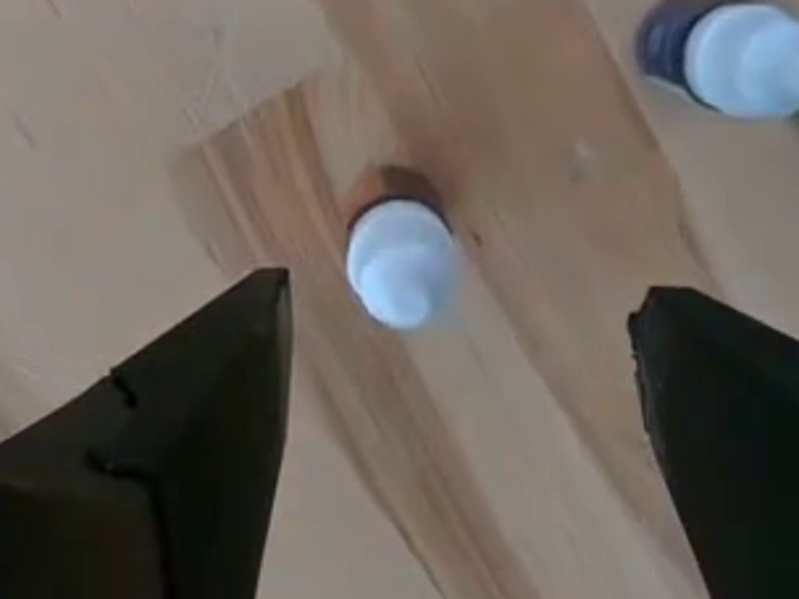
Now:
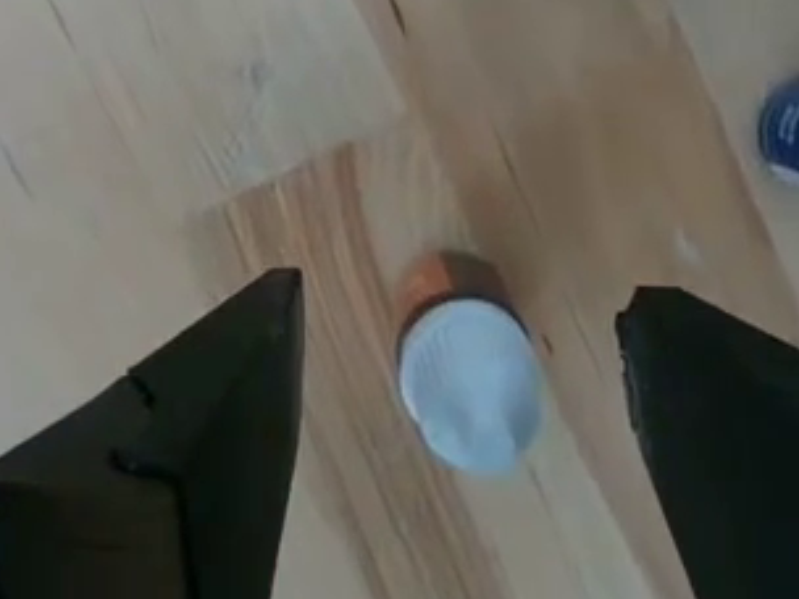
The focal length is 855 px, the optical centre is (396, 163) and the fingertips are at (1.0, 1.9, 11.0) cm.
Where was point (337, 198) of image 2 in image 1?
[292, 129]
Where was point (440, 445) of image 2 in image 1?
[387, 319]
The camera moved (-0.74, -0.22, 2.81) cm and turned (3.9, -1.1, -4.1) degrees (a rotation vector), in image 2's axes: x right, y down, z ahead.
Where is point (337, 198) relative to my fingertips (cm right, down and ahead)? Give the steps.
In image 1: (292, 129)
Lens distortion: small
With the camera's turn undone = (292, 129) rotated by (-3.9, 1.1, 4.1) degrees = (309, 180)
Disparity in x = 309 − 337 = -28 px
Pixels from centre = 309 − 396 = -87 px
Depth = (focal length × move right − pixels from centre × move ahead) / disparity = (855 × (-0.74) − (-87) × 2.81) / (-28) = (-632.7 − (-244.47)) / (-28) = -388.23 / (-28) = 13.9 cm
Right of the camera = (x − centre x) × depth / focal length = (337 − 396) × 13.9 / 855 = -1.0 cm
Down from the camera = (y − centre y) × depth / focal length = (198 − 163) × 13.9 / 855 = 0.6 cm
From the fingertips = (right, down, depth) − fingertips = (-1.0, 0.6, 13.9) − (1.0, 1.9, 11.0) = (-2.0, -1.3, 2.9) cm
Would the fingertips close on that exact spot? no
